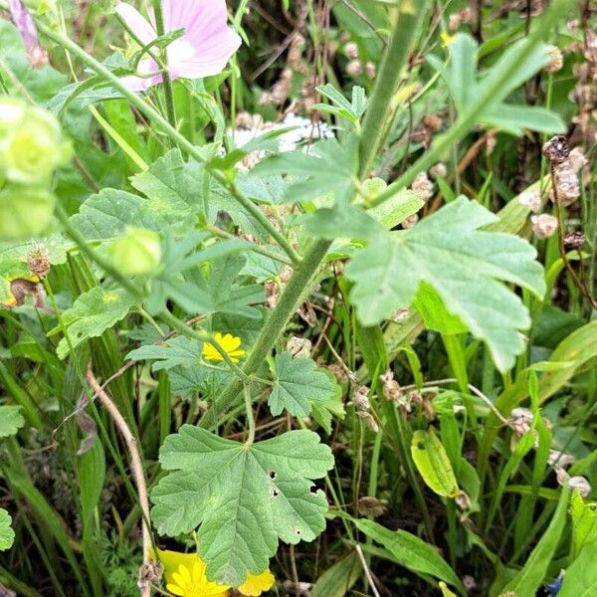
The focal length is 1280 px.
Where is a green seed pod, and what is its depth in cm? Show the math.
Position in the image: (136, 252)
Endpoints: (113, 263), (159, 241)
Span in the image = √((159 - 113)² + (263 - 241)²) = 51 px
True span ≈ 1.5 cm
Distance = focal length × true span / span in the image = 1280 × 1.5 / 51 = 37.6 cm
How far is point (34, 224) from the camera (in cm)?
34.5
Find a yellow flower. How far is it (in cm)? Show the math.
Position in the image: (226, 345)
Endpoints: (203, 350), (240, 345)
Span in the image = √((240 - 203)² + (350 - 345)²) = 37 px
True span ≈ 1.6 cm
Distance = focal length × true span / span in the image = 1280 × 1.6 / 37 = 55.4 cm
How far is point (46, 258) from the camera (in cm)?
51.4
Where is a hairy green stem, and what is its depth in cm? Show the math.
Position in the image: (168, 132)
Endpoints: (37, 21), (299, 256)
Span in the image = √((299 - 37)² + (256 - 21)²) = 352 px
True span ≈ 11.3 cm
Distance = focal length × true span / span in the image = 1280 × 11.3 / 352 = 41.1 cm
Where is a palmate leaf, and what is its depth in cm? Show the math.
Position in the image: (452, 275)
Endpoints: (354, 257), (543, 293)
Span in the image = √((543 - 354)² + (293 - 257)²) = 192 px
True span ≈ 5.6 cm
Distance = focal length × true span / span in the image = 1280 × 5.6 / 192 = 37.3 cm
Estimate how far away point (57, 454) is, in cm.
60.5
